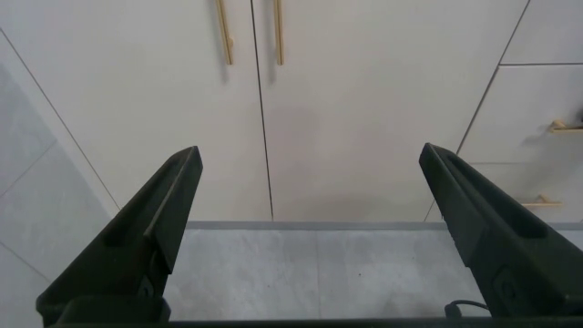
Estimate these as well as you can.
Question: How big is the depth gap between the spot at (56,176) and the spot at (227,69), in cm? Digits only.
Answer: 11.8

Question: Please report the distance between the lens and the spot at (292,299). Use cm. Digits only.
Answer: 76.0

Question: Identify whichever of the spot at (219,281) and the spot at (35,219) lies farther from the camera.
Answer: spot at (219,281)

